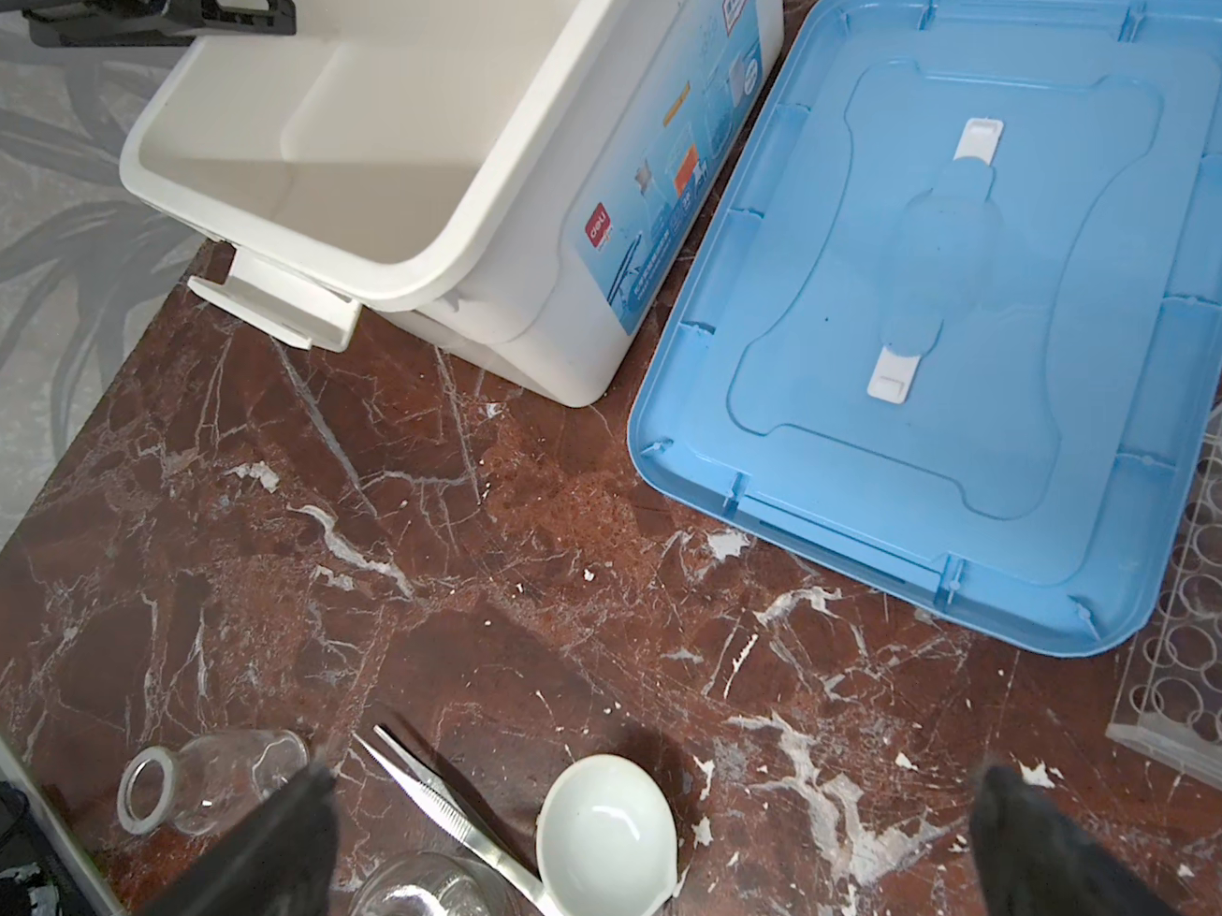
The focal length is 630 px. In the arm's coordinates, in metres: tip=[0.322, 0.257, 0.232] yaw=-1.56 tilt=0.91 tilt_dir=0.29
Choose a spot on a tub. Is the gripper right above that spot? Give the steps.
Tub: pixel (538, 332)
Going straight down, the gripper lands at: (803, 742)
Error right in the image ≈ -0.093 m
Error up in the image ≈ 0.164 m
Image right, in the arm's axes = (cos(yaw), sin(yaw)) = (cos(-1.56), sin(-1.56)) = (0.011, -1.000)
Image up, in the arm's axes = (-sin(yaw), cos(yaw)) = (1.000, 0.011)
Move = error right · image right + error up · image up = -0.093 · (0.011, -1.000) + 0.164 · (1.000, 0.011) = (0.163, 0.095) m
Goal = tip + move = (0.322, 0.257) + (0.163, 0.095) = (0.485, 0.352) m
Distance to move = √(0.163² + 0.095²) = 0.189 m
Lined up (within 0.02 m)? 0.189 ≥ 0.02, so no
